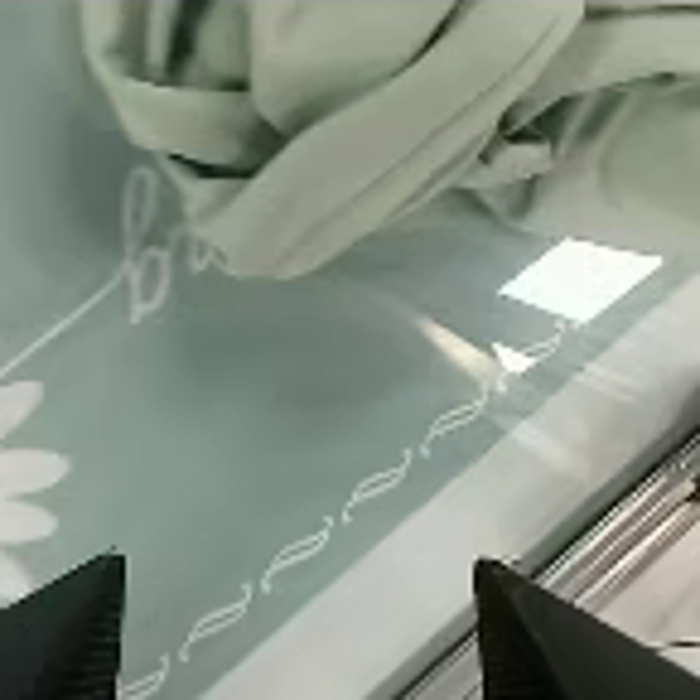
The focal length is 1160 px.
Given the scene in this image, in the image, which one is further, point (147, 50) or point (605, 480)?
point (605, 480)

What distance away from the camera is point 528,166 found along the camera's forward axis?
37.4 cm

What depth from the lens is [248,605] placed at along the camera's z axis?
0.38 meters

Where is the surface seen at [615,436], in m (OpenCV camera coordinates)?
(0.098, 0.032, 0.429)

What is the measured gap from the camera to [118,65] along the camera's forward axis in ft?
1.08

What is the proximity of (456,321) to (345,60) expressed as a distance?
0.320 ft

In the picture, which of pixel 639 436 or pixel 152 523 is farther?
pixel 639 436

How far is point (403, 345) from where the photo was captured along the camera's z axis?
1.258 ft

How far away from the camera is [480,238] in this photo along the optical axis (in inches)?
15.25

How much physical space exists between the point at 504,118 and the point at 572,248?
5.6 centimetres

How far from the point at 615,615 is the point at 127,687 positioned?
7.51 inches

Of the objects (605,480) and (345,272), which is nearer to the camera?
(345,272)

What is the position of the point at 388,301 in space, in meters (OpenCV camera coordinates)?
(0.012, -0.016, 0.378)

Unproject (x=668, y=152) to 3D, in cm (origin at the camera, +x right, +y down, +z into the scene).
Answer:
(10.4, -6.5, 38.7)

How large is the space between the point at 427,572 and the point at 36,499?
14.2 cm

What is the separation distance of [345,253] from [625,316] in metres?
0.11

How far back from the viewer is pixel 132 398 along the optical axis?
13.70 inches

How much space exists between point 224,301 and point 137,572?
0.09m

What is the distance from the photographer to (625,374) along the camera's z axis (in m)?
0.42

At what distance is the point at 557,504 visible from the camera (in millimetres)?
425

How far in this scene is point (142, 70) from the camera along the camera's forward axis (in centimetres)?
33.2
